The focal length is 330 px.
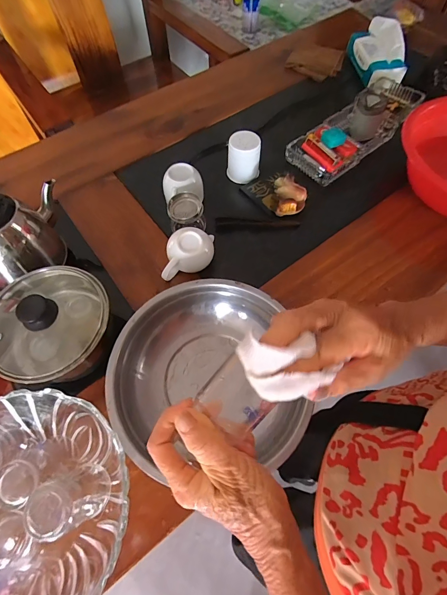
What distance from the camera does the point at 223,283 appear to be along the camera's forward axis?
0.483 meters

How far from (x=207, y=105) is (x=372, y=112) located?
0.405 m

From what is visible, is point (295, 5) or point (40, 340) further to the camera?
point (295, 5)

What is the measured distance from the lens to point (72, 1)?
104.2cm

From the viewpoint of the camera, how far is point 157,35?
1284 millimetres

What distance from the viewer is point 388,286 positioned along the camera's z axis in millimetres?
559

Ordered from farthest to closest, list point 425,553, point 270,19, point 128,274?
1. point 270,19
2. point 128,274
3. point 425,553

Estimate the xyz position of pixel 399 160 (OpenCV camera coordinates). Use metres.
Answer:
(0.387, -0.304, 0.702)

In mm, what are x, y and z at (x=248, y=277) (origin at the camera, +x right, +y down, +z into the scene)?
(47, -39, 605)

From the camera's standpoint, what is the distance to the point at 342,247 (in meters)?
0.584

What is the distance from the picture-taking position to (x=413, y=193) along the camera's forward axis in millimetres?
634

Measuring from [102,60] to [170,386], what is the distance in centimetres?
133.9

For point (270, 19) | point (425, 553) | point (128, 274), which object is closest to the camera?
point (425, 553)

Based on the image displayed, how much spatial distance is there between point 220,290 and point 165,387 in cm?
16.2

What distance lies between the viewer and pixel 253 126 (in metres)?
0.781

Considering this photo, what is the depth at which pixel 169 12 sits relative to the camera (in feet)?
3.670

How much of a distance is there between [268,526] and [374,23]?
1.068 metres

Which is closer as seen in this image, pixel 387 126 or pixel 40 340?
pixel 40 340

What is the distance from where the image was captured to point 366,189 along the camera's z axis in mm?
671

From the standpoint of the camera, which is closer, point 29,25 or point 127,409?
point 127,409

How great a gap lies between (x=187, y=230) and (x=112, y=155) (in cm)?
34.0

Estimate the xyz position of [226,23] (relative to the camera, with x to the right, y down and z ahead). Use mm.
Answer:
(11, -1093, 1242)

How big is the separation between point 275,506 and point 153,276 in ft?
1.332
